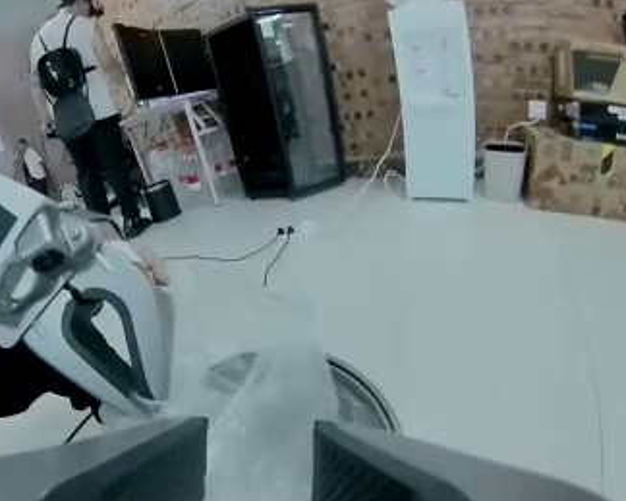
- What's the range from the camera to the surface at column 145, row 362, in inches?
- Roughly 5.9 inches
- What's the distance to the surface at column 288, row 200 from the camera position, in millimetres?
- Roughly 1698 millimetres
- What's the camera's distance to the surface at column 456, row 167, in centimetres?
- Roughly 123.2 centimetres
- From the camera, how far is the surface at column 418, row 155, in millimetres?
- Roughly 1282 millimetres
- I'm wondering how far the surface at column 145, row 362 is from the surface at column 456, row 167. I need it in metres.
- Roughly 1.376 metres
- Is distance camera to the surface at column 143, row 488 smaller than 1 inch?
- No
